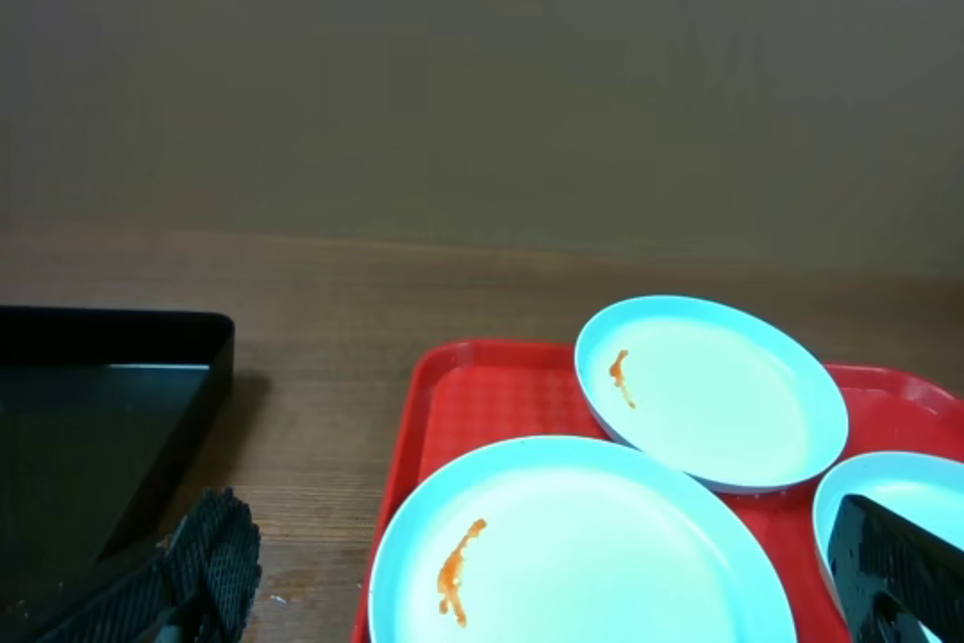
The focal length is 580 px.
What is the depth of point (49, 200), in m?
0.555
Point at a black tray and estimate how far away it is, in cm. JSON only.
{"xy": [100, 383], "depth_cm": 36.0}
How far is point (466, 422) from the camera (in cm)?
37.1
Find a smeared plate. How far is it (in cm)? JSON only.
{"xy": [611, 556], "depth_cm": 29.1}
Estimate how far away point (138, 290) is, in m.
0.468
